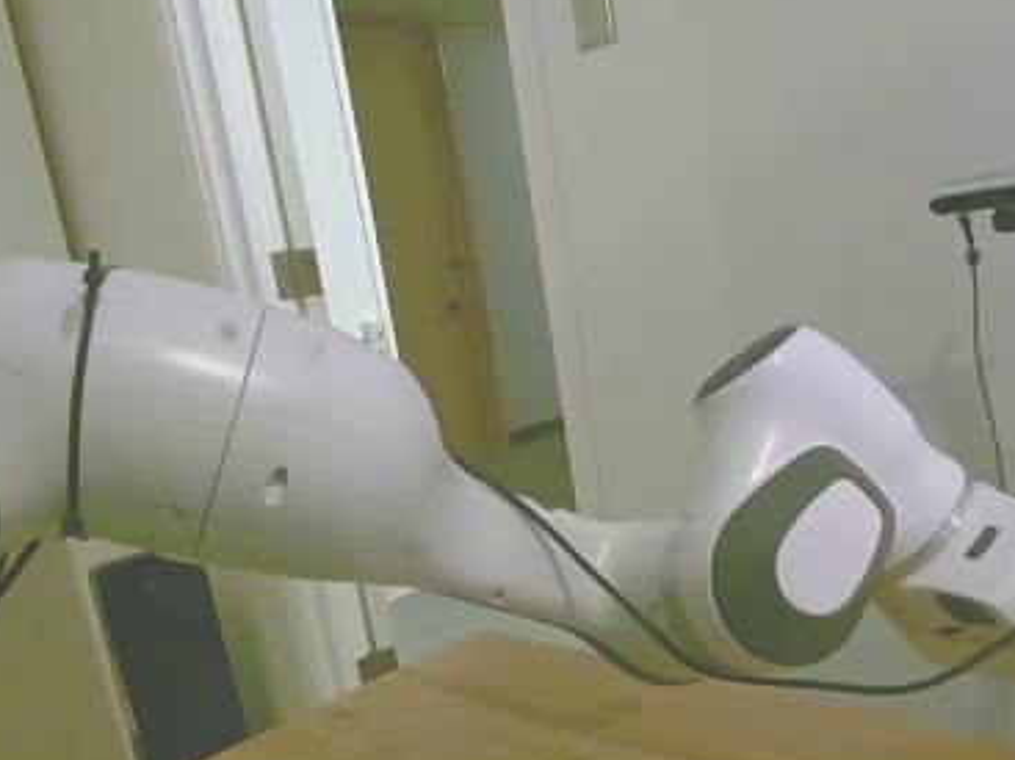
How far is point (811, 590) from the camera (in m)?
0.501
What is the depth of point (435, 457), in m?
0.464
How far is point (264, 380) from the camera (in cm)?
40.3
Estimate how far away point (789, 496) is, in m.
0.506
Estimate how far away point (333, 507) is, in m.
0.417
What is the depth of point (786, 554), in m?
0.497
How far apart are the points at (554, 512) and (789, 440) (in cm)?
13.8
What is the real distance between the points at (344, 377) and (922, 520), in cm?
29.7
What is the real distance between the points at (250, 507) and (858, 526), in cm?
27.1
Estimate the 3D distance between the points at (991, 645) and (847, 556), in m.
0.146
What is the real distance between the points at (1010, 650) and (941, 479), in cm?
10.6
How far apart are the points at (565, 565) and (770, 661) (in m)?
0.132
